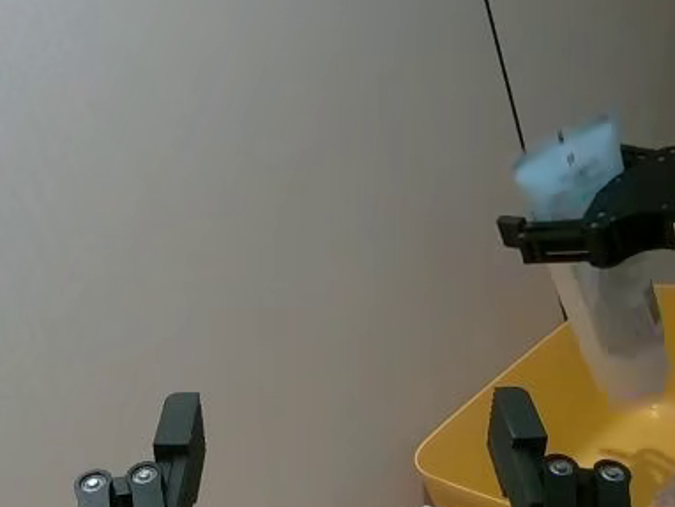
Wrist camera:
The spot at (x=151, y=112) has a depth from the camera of 0.366 meters.
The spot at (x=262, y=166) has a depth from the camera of 0.409 meters.
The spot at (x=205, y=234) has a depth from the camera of 0.386 meters.
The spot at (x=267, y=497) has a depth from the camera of 0.411 meters.
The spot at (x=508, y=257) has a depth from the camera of 0.551 meters.
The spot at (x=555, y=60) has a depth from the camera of 0.581 meters.
